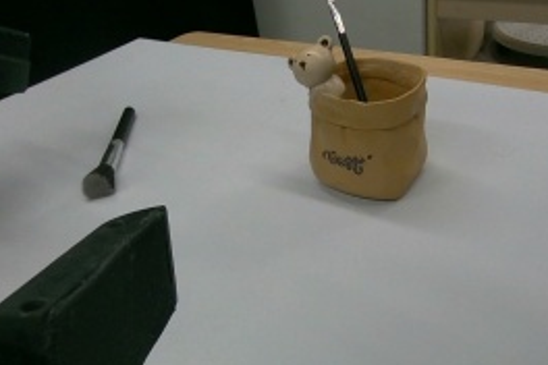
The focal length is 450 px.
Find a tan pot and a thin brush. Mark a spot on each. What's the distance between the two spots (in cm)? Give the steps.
Tan pot: pixel (368, 133), depth ≈ 28.0 cm
Thin brush: pixel (345, 40), depth ≈ 31.7 cm
Difference across the image ≈ 7.2 cm
Depth difference = 31.7 - 28.0 = 3.7 cm
Distance = √(difference across the image² + depth difference²) = √(7.2² + 3.7²) = 8.1 cm
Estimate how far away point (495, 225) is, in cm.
28.2
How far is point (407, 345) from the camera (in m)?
0.223
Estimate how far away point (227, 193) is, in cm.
34.3
